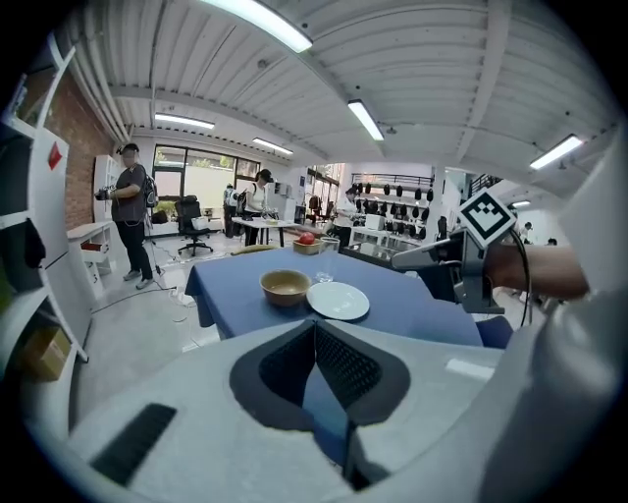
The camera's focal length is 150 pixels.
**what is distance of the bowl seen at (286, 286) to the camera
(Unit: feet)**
1.2 ft

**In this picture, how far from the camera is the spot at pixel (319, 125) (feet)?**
9.0 ft

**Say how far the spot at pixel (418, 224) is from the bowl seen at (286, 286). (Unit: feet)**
11.8 ft

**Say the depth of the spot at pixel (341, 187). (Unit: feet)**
18.3 ft

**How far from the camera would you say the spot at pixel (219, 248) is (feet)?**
9.6 ft

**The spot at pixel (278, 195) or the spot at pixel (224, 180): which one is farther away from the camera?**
the spot at pixel (278, 195)

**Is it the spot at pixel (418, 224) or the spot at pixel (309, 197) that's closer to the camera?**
the spot at pixel (418, 224)

